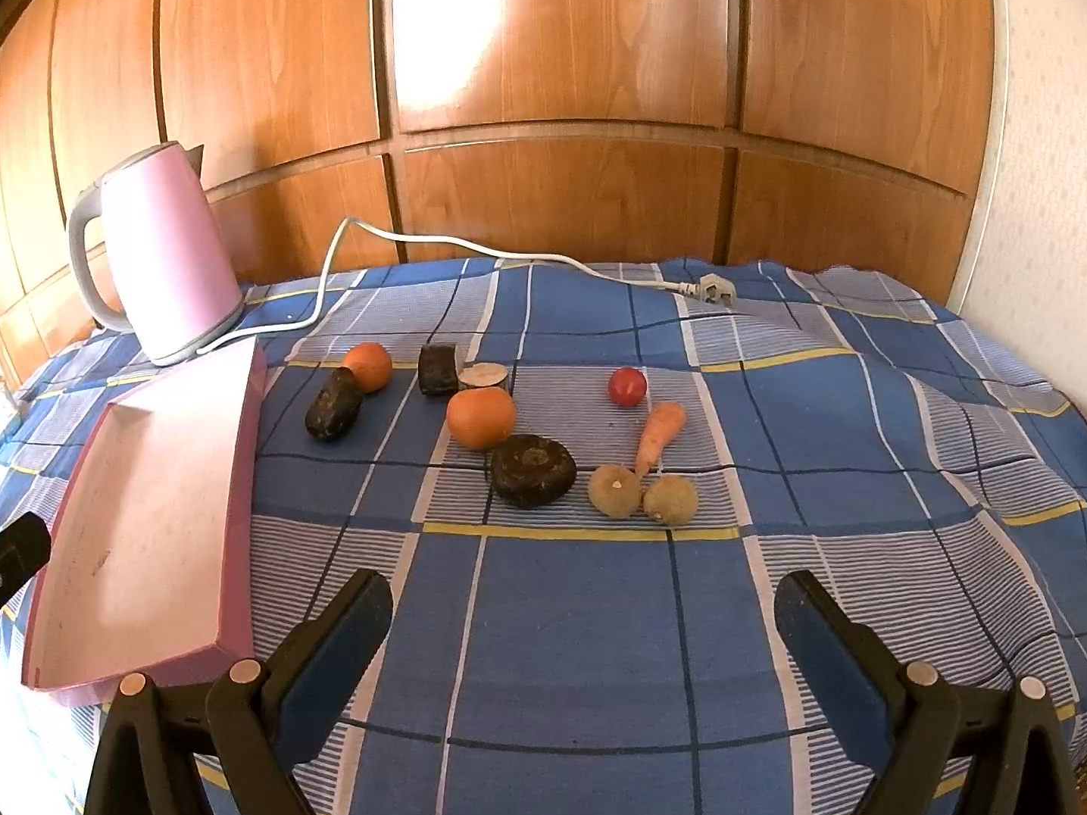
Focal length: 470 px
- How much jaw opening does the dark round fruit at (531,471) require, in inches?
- I'd put it at 1.8 inches.
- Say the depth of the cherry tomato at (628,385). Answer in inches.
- That's 11.9 inches.
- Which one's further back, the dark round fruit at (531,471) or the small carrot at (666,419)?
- That's the small carrot.
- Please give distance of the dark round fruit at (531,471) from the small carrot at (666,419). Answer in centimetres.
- ~9.0 centimetres
